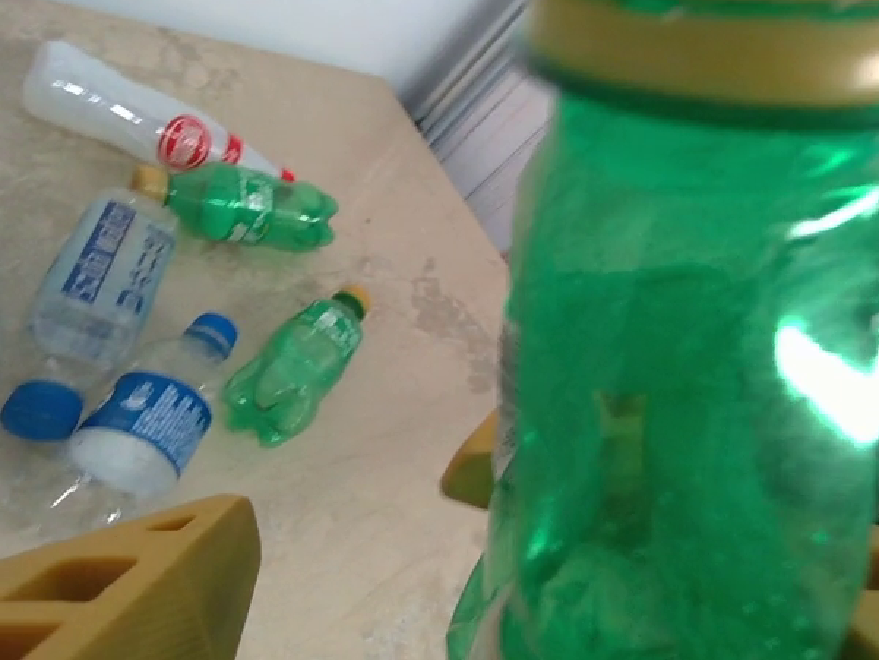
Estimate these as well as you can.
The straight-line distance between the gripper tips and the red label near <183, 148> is 440 mm.
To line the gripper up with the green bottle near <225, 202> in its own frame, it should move 181 mm to the left and 46 mm down.
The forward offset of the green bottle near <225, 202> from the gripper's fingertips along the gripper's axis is 346 mm.
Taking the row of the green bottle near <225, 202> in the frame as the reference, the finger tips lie below it.
